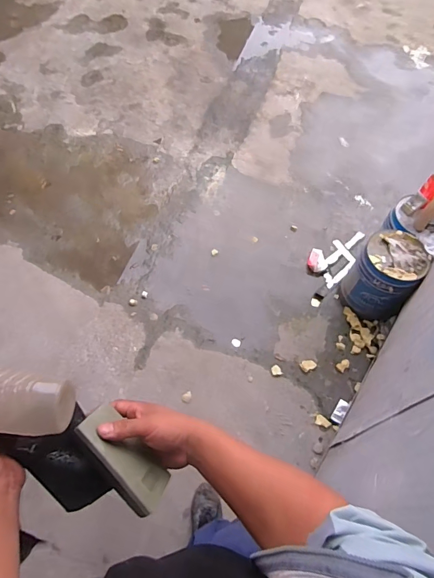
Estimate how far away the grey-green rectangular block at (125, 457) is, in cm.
47.0
